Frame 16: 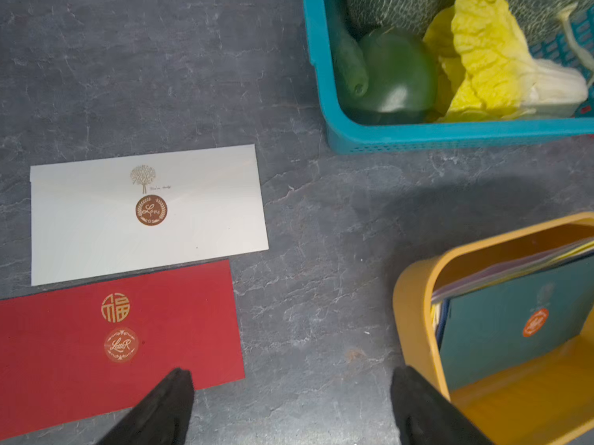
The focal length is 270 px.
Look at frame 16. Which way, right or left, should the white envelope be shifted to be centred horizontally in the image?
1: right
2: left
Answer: 1
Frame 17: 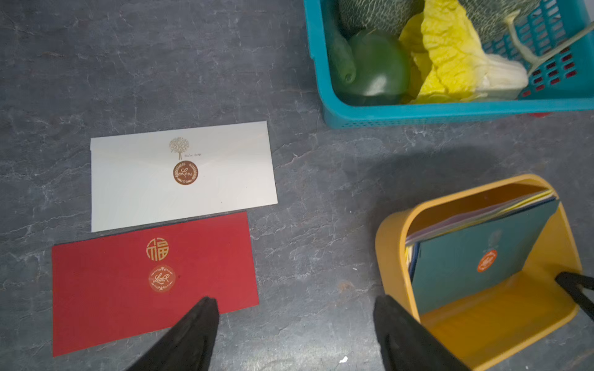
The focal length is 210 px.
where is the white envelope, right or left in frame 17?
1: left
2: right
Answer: 1
